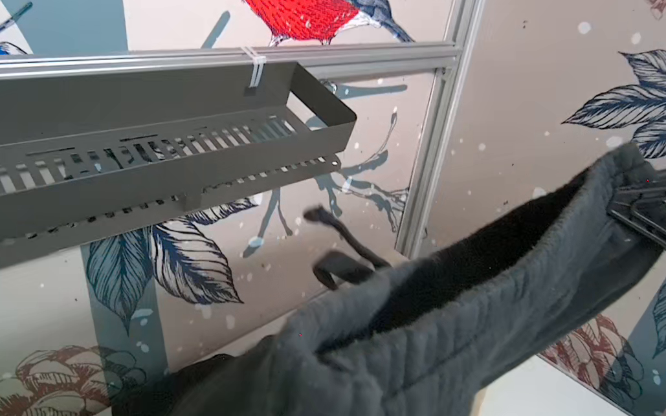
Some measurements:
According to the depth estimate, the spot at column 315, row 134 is 432 millimeters from the camera.
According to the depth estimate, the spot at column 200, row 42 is 496 millimeters from the camera.
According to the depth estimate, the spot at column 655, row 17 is 613 millimeters from the camera.
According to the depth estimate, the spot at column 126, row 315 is 555 millimeters from the camera.
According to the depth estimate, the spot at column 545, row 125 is 740 millimeters from the camera.
